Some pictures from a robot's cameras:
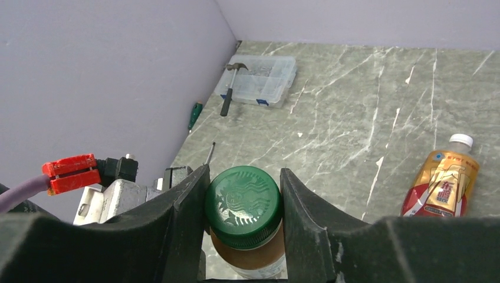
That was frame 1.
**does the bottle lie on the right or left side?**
Right

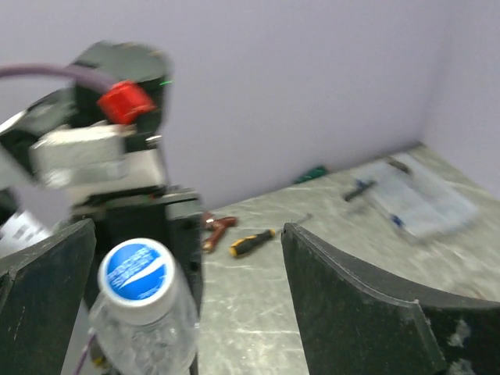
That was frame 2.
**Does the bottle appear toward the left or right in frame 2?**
Left

